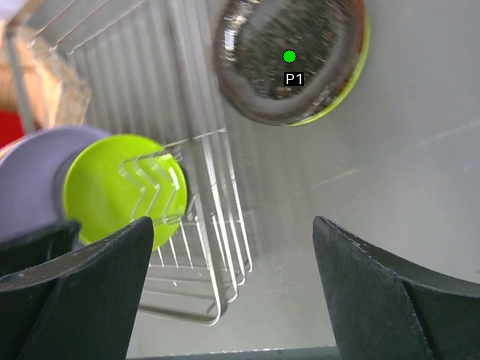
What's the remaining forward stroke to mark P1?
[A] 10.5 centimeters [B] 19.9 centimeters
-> B
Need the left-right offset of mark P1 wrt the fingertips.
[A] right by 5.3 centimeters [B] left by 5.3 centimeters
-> A
